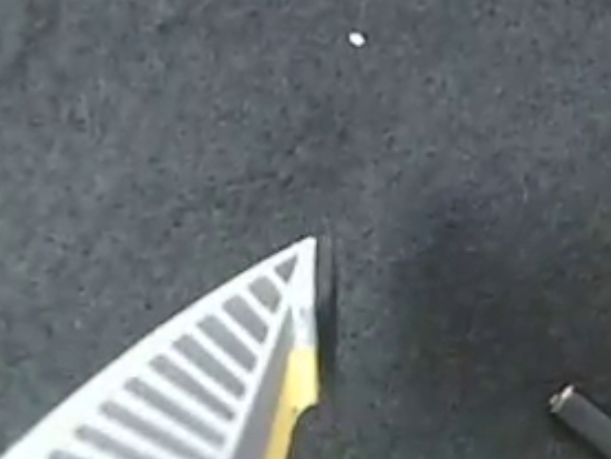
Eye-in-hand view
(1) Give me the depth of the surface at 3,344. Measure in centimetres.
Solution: 15.5 centimetres, roughly.
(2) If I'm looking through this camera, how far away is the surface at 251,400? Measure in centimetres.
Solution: About 10.1 centimetres.
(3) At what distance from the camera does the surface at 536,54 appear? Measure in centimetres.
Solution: 14.2 centimetres, roughly.
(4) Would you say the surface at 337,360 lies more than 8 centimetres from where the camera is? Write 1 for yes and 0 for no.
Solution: 1
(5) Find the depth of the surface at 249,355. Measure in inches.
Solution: 4.3 inches from the camera.
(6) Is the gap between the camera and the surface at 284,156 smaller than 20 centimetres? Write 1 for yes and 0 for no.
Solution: 1
